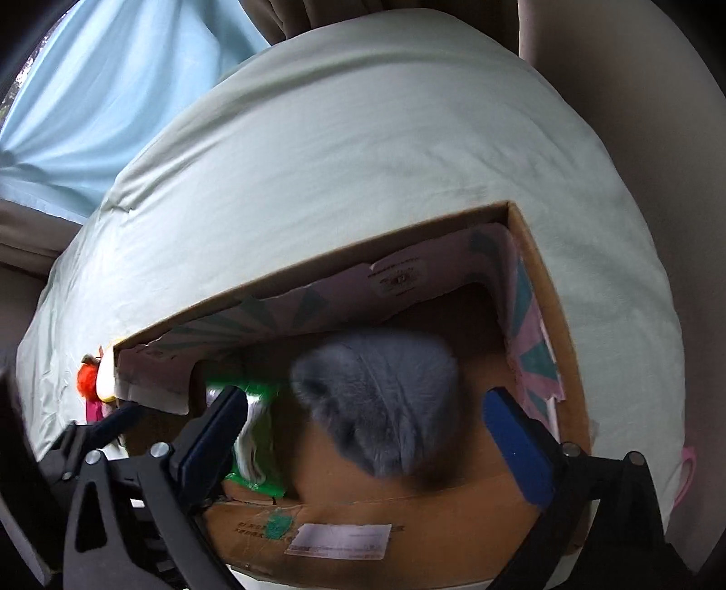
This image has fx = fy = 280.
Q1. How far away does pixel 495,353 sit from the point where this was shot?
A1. Roughly 169 mm.

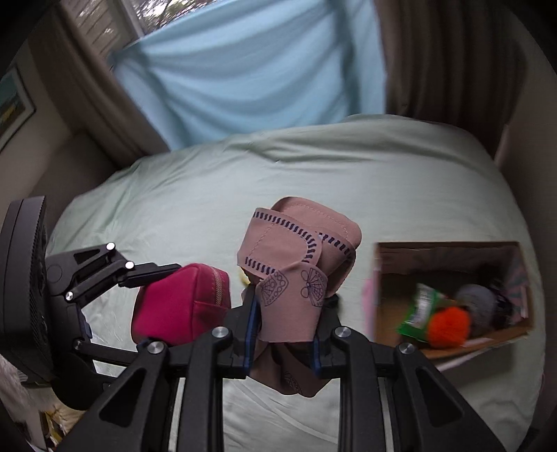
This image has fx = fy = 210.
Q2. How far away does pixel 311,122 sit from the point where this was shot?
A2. Roughly 893 mm.

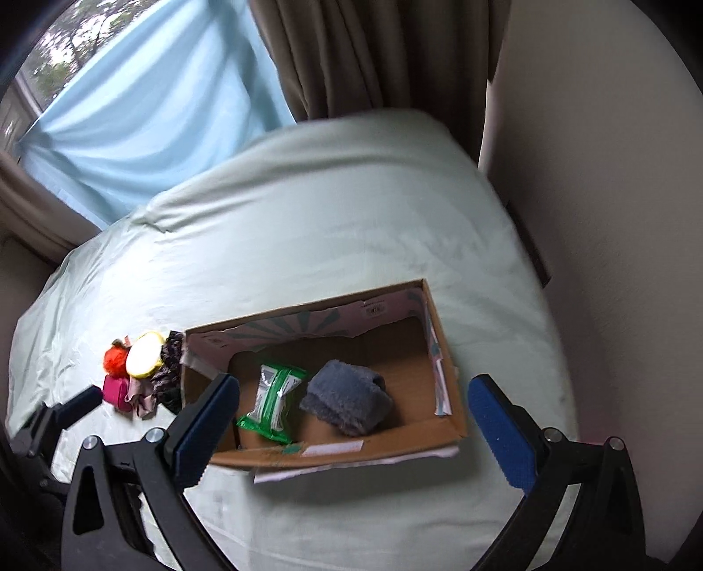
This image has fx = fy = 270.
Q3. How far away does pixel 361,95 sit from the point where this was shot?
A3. Roughly 544 mm.

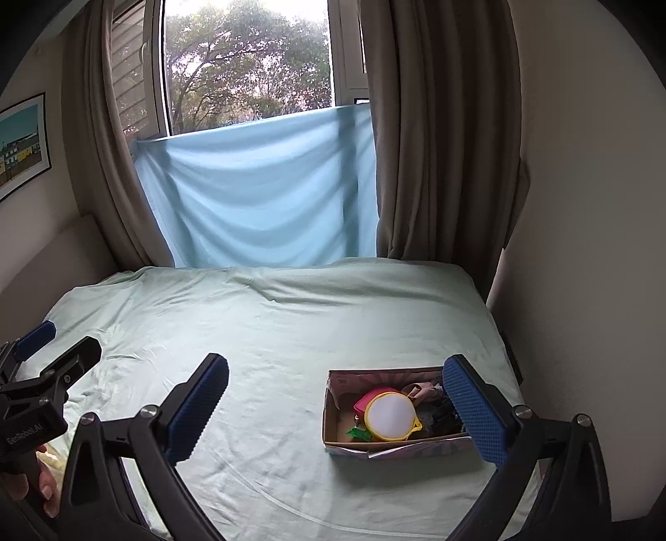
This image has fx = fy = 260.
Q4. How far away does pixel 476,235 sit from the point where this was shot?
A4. Roughly 919 mm.

